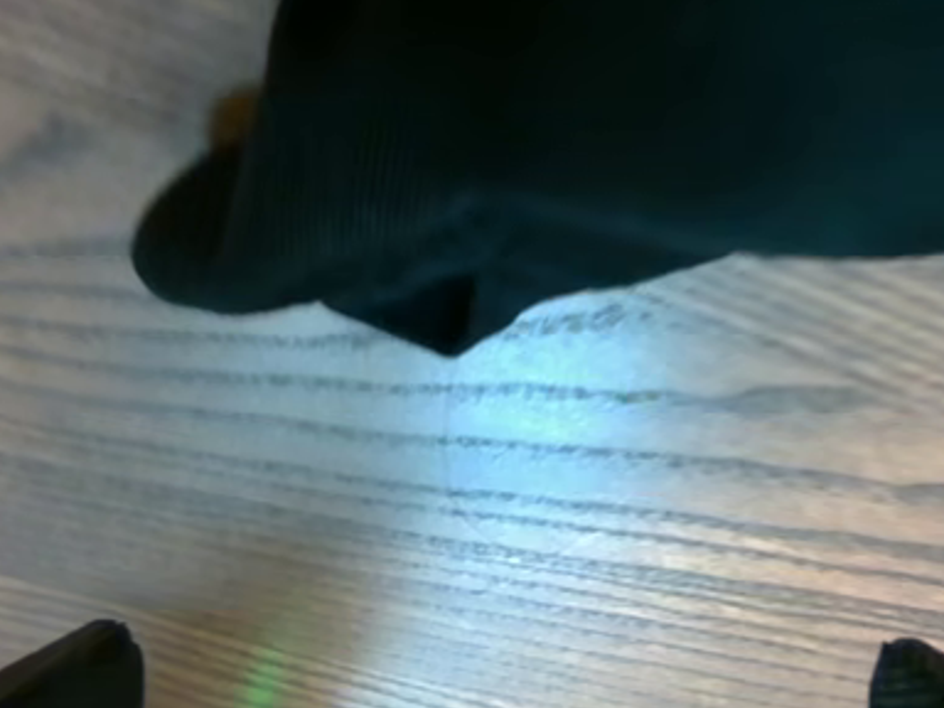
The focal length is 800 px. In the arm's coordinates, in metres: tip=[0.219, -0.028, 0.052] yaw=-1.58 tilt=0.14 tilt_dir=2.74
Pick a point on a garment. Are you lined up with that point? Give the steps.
Garment: pixel (571, 114)
Going straight down, the gripper lands at: (527, 376)
Error right in the picture: about 0.006 m
Error up in the picture: about 0.051 m
Picture right, in the arm's axes = (cos(yaw), sin(yaw)) = (cos(-1.58), sin(-1.58)) = (-0.009, -1.000)
Picture up, in the arm's axes = (-sin(yaw), cos(yaw)) = (1.000, -0.009)
Move = error right * picture right + error up * picture up = 0.006 * (-0.009, -1.000) + 0.051 * (1.000, -0.009) = (0.051, -0.006) m
New position = tip + move = (0.219, -0.028) + (0.051, -0.006) = (0.270, -0.034) m
Distance to move = sqrt(0.051^2 + (-0.006)^2) = 0.051 m
Lined up (within 0.02 m)? 0.051 >= 0.02, so no
